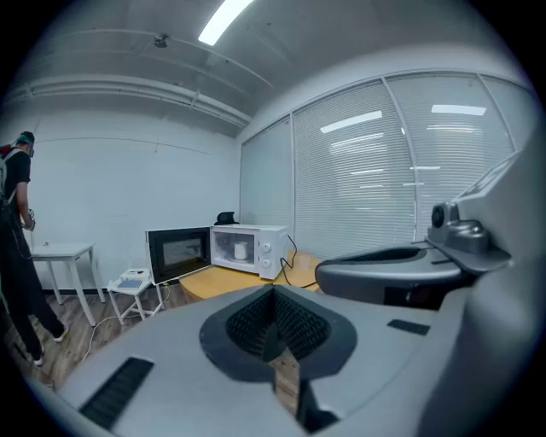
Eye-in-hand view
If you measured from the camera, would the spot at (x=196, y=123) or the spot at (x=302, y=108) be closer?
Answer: The spot at (x=302, y=108)
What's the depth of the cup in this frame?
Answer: 29.9 inches
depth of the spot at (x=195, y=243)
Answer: 25.9 inches
